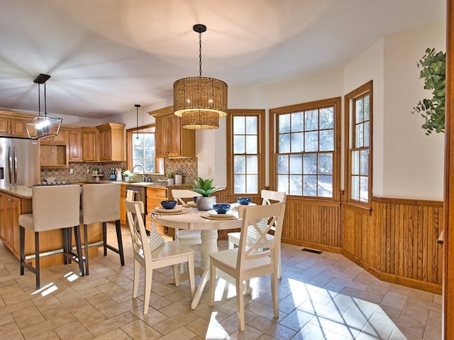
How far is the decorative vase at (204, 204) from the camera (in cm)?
286.1
